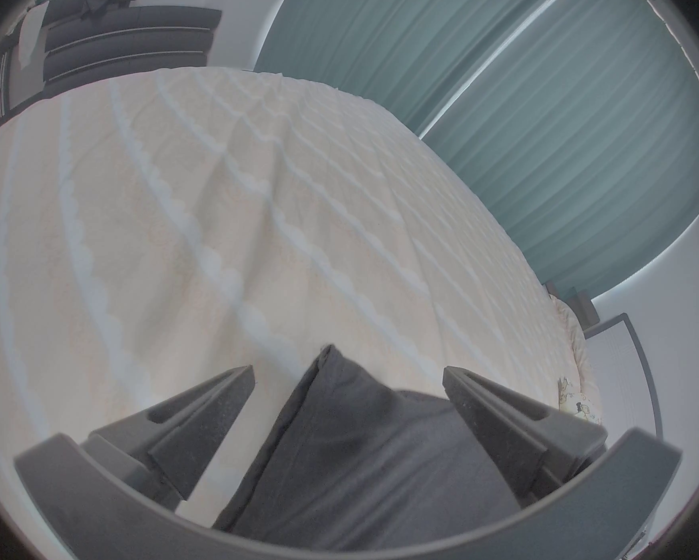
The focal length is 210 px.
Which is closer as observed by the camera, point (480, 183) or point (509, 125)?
point (509, 125)

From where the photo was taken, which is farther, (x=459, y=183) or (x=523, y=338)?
(x=459, y=183)

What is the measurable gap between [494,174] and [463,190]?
2.032 feet

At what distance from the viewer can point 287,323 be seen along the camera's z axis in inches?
5.40

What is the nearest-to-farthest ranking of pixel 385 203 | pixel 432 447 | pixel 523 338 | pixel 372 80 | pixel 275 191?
1. pixel 432 447
2. pixel 275 191
3. pixel 385 203
4. pixel 523 338
5. pixel 372 80

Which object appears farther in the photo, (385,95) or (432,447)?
(385,95)

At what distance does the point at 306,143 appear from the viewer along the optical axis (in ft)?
0.886

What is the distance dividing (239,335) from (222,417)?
0.057 m

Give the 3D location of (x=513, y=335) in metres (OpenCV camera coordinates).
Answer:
(0.328, 0.114, 0.345)

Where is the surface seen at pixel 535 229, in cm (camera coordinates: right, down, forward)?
(127.3, -32.7, 109.6)

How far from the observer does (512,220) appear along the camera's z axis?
1.152 metres

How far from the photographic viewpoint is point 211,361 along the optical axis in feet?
0.328

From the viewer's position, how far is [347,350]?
15.1 cm

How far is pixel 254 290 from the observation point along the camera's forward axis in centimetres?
13.4

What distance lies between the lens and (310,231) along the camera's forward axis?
0.189m

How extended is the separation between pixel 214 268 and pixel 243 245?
0.094 ft

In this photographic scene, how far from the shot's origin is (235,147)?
0.619ft

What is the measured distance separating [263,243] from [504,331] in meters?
0.411

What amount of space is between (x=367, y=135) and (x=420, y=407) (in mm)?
542

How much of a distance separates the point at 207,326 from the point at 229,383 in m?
0.051

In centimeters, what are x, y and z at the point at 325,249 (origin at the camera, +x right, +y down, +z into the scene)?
(-2.2, -2.8, 18.8)

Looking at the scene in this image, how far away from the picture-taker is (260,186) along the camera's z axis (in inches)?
7.03

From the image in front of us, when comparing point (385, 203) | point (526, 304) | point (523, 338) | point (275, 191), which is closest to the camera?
point (275, 191)
